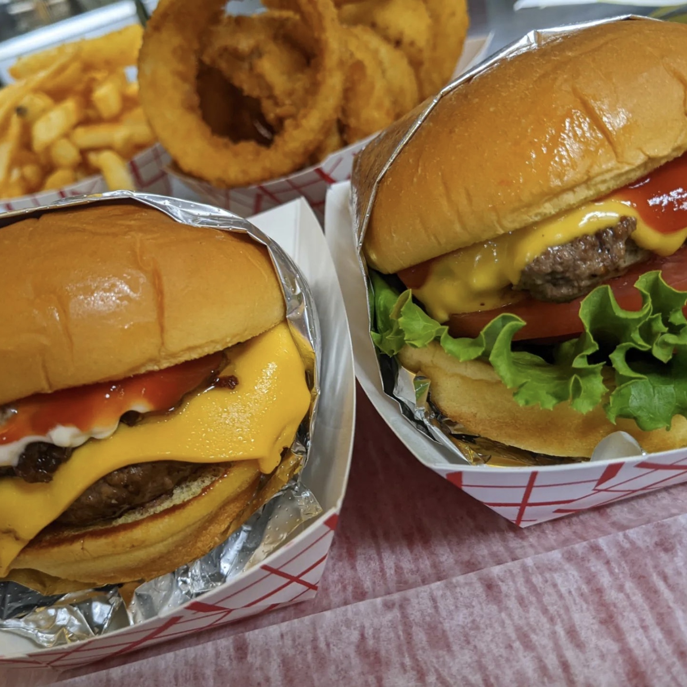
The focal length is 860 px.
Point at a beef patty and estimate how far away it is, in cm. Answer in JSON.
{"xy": [127, 490], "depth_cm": 24.1}
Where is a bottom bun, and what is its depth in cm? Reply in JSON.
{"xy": [142, 535], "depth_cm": 24.2}
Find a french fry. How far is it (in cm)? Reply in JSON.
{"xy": [87, 53], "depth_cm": 39.9}
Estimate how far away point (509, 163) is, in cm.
23.3
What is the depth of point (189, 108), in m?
0.348
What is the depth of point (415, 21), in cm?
35.9
